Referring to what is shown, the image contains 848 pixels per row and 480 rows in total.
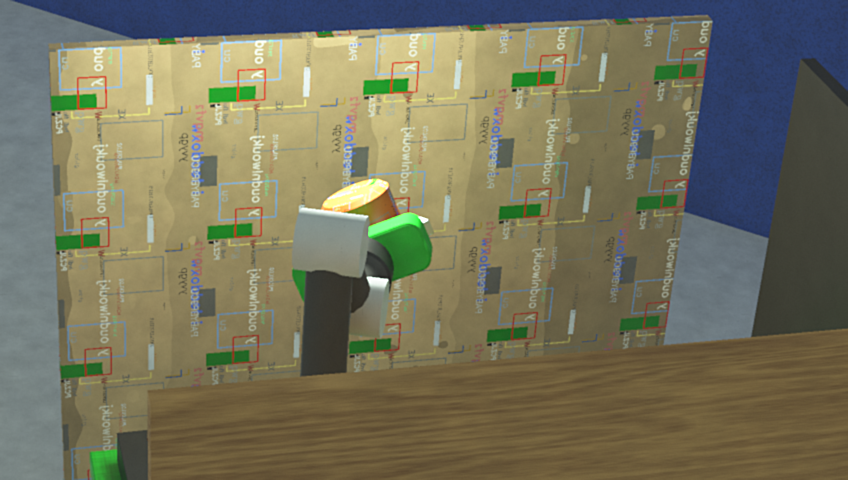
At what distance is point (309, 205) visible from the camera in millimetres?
2743

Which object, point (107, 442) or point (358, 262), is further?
point (107, 442)

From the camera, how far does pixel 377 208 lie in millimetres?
2191

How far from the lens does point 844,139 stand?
2341 millimetres

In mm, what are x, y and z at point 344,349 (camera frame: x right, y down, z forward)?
(-81, 111, 1958)

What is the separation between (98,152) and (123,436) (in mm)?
424

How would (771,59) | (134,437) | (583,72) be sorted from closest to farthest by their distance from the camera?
1. (134,437)
2. (583,72)
3. (771,59)

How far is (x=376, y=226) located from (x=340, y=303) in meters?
0.23

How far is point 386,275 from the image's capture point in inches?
81.52

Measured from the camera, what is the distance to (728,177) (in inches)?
182.40

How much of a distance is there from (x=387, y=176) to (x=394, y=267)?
2.110 feet

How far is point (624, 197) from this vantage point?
2871 millimetres

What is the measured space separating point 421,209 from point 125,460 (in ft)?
2.10

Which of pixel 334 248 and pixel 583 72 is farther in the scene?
pixel 583 72

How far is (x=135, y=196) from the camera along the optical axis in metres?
2.67

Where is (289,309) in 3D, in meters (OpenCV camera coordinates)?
(-0.197, 0.102, 2.823)

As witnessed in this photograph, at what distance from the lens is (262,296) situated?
9.187ft

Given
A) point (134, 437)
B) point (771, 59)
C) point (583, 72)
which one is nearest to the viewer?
point (134, 437)

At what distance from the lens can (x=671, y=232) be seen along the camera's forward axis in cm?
292.5

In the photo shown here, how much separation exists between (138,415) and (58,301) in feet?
0.78

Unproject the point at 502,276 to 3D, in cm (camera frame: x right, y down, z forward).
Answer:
(11.8, 5.5, 288.8)

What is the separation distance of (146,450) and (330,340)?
54.0 centimetres

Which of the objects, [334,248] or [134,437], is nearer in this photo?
[334,248]
